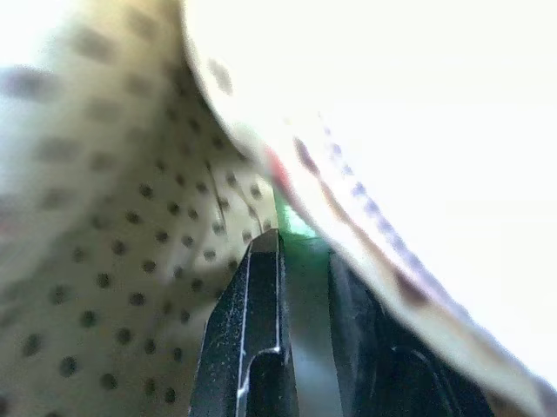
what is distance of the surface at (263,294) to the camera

0.068 m.

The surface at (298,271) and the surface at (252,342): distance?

0.029 m.

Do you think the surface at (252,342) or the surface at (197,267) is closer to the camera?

The surface at (252,342).

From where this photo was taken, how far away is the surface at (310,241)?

0.086 m.

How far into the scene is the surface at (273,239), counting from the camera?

0.086 m.

